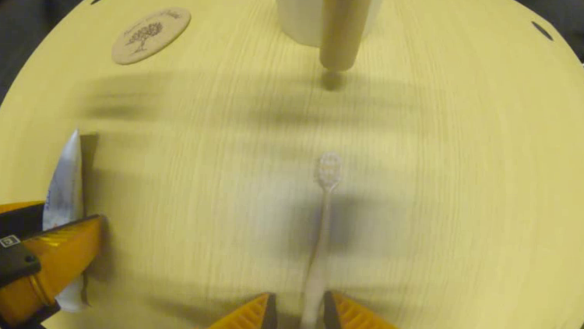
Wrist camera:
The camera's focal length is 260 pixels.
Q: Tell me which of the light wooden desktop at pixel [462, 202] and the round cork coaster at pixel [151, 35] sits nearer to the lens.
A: light wooden desktop
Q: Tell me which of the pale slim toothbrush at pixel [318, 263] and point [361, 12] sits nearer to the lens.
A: point [361, 12]
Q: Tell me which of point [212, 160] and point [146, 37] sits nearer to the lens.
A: point [212, 160]
